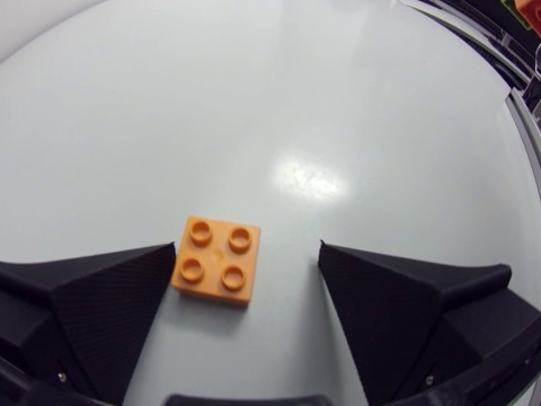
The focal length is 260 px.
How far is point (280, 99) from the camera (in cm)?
18.3
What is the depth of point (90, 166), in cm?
14.3
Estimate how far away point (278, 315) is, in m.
0.100
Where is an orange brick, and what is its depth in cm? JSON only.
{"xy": [213, 275], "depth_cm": 9.2}
